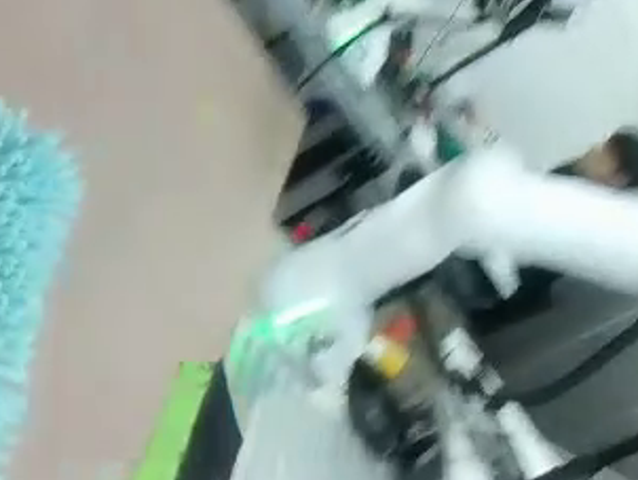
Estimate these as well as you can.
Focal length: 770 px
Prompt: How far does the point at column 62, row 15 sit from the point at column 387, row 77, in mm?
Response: 1756mm

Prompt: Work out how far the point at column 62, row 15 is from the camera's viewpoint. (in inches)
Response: 27.7in or so.

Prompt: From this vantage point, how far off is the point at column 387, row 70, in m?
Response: Maybe 2.396m.

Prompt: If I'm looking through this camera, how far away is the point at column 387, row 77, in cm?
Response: It's about 237.1cm away.

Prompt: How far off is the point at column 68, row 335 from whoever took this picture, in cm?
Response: It's roughly 54.5cm from the lens.

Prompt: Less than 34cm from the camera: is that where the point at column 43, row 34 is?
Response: nope

